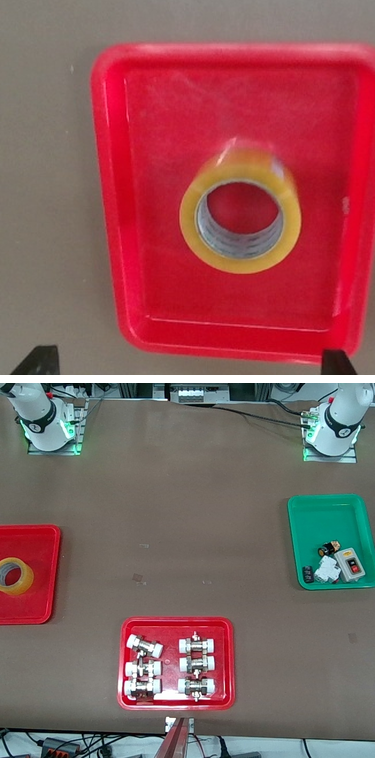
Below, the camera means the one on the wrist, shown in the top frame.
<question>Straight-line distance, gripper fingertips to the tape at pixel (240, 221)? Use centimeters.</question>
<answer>Approx. 30.6 centimeters</answer>
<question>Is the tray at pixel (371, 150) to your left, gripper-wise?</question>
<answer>No</answer>
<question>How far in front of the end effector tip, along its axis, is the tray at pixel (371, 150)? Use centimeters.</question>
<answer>Approx. 24.8 centimeters</answer>
